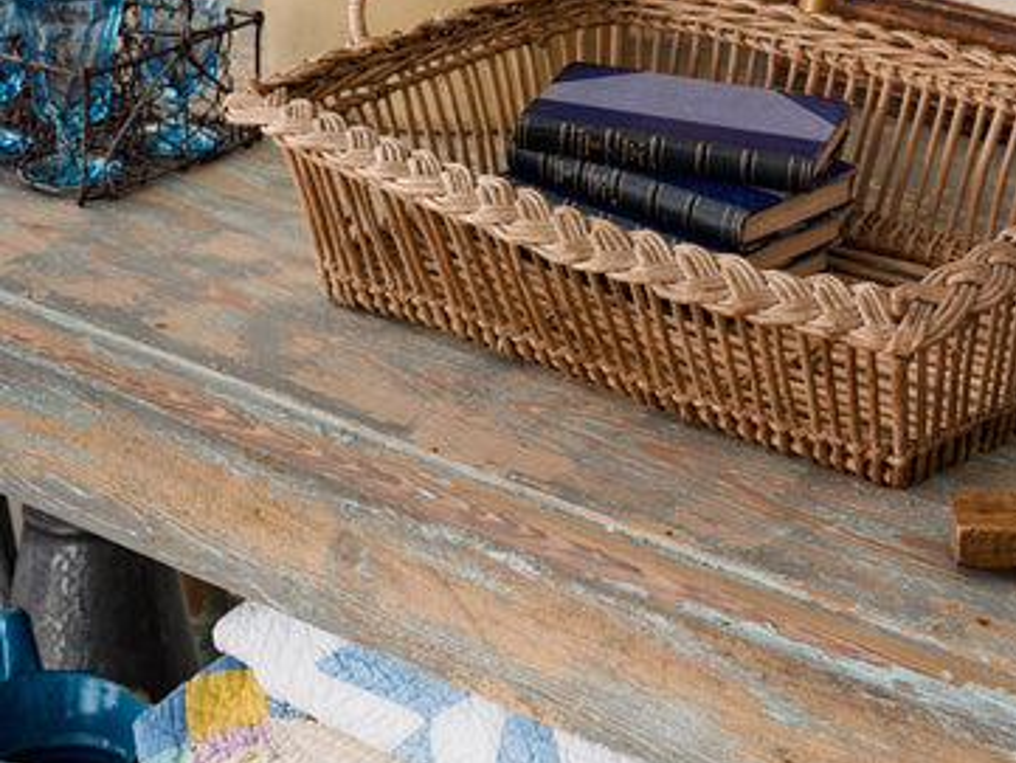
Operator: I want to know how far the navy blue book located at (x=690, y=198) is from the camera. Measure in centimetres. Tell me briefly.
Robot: 156cm or so.
